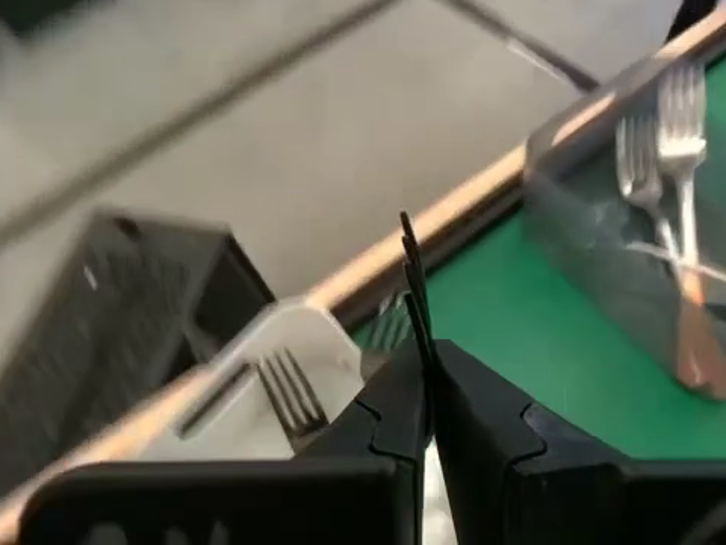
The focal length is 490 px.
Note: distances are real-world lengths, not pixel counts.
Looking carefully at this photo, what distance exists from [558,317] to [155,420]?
26.2 cm

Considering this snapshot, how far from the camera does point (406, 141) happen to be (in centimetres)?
152.1

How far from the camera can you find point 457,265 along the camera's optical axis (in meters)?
0.358

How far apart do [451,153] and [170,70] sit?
3.703 ft

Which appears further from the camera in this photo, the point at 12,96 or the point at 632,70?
the point at 12,96

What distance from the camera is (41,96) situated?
1885mm

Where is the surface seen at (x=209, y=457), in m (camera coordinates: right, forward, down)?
(-0.088, 0.285, 0.107)

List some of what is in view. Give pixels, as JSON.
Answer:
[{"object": "light blue fork", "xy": [409, 280]}]

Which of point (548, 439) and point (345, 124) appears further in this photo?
point (345, 124)

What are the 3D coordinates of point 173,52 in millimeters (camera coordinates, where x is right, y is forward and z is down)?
(-726, 1903, -844)

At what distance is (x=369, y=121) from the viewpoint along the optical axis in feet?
5.196

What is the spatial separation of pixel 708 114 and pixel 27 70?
7.698 feet

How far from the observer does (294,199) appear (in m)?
1.485

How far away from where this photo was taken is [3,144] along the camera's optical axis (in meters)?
1.790

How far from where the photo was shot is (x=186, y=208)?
5.026 feet

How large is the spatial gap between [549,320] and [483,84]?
1.444 meters

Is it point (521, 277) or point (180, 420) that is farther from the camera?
point (521, 277)

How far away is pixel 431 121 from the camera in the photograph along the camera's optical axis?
154.6cm
